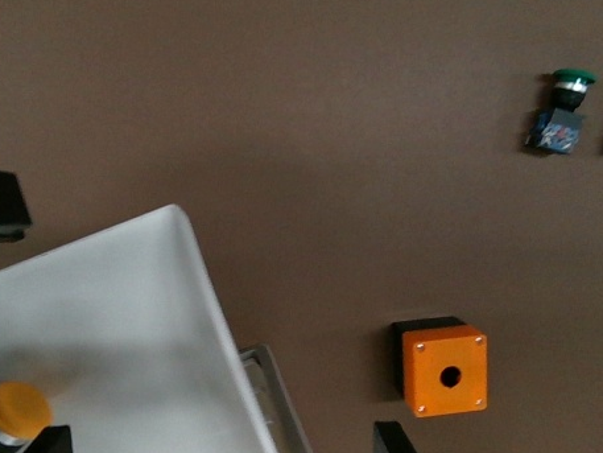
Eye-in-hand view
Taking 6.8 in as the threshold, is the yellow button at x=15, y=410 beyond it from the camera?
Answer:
Yes.
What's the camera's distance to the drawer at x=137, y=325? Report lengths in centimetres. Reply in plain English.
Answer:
From the lens, the drawer at x=137, y=325 is about 29.3 cm away.
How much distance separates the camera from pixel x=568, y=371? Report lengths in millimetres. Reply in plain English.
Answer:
Along the camera's viewing axis, pixel x=568, y=371 is 593 mm out.
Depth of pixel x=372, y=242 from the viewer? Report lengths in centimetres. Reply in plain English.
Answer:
The range from the camera to pixel x=372, y=242 is 53.7 cm.
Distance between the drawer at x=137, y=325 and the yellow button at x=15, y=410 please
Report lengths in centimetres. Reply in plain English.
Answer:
Measured point to point, the drawer at x=137, y=325 and the yellow button at x=15, y=410 are 8.0 cm apart.
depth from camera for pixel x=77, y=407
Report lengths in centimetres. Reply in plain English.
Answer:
Pixel x=77, y=407 appears at a camera distance of 29.3 cm.
